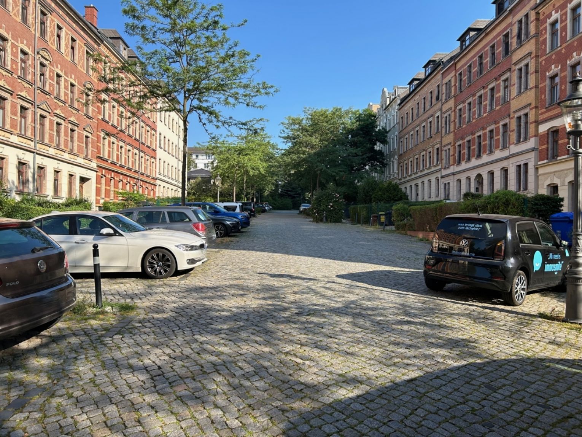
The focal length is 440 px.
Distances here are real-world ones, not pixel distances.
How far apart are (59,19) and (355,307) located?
110 feet

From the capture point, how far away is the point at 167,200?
4250cm

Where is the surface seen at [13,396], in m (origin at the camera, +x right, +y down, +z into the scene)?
(-2.41, 1.55, 3.85)

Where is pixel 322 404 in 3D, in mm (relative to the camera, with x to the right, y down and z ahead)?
(262, 1552, 3697)

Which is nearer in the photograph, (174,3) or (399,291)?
(399,291)

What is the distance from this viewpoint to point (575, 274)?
255 inches

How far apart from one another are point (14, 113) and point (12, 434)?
2864 centimetres

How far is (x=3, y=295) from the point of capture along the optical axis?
4434 millimetres

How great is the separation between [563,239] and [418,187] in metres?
41.3

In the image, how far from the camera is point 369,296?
8109 mm

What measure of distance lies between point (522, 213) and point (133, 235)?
12.9 m

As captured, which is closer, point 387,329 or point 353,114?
point 387,329

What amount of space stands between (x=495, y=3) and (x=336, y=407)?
3972cm

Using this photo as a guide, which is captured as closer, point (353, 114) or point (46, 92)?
point (46, 92)

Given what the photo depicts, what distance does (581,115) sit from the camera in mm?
6680

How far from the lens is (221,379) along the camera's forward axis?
4.20m

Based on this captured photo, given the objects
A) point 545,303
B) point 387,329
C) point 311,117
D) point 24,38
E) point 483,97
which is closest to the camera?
point 387,329

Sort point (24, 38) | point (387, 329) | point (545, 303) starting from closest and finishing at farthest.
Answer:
1. point (387, 329)
2. point (545, 303)
3. point (24, 38)

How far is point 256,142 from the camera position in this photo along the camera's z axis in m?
56.2

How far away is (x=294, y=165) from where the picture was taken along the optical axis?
190ft

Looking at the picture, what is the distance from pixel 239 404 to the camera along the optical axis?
370 centimetres

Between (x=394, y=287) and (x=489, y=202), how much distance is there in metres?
9.39

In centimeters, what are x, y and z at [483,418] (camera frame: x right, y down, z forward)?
(152, 158, 350)
